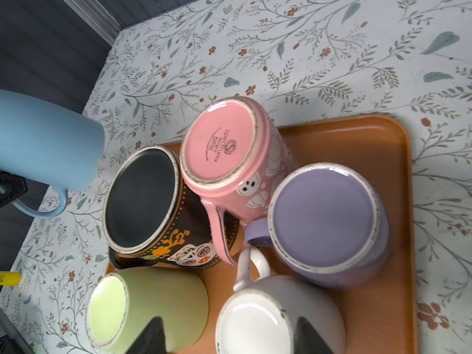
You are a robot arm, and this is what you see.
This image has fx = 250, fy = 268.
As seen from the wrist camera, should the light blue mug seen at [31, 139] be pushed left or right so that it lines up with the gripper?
Right.
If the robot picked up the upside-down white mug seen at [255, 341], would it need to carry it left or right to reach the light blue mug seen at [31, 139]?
Left.
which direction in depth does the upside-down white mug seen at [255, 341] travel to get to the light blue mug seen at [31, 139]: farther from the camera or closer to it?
Farther.
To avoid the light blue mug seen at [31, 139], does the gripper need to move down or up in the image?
Down.
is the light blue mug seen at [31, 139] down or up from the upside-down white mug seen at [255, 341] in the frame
Up.
